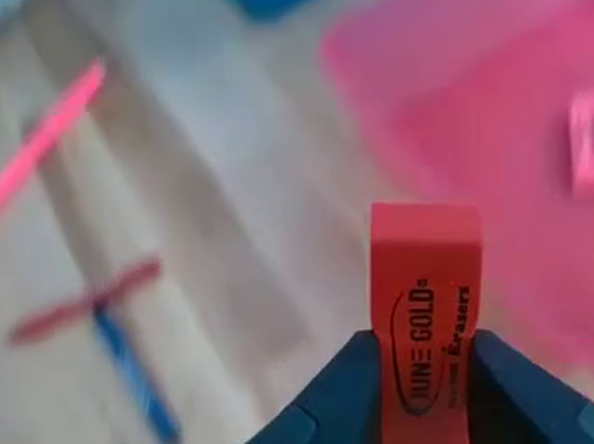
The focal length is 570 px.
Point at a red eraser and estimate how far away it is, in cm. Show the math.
Pixel: (427, 243)
Endpoints: (376, 334), (473, 334)
Size in pixels = 473 − 376 = 97 px
Real size ≈ 1.7 cm
Depth = focal length × real size / size in pixels = 570 × 1.7 / 97 = 10.0 cm
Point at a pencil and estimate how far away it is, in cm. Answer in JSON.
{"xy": [136, 374], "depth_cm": 27.4}
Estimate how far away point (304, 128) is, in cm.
31.9
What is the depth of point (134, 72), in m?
0.357
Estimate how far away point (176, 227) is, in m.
0.306
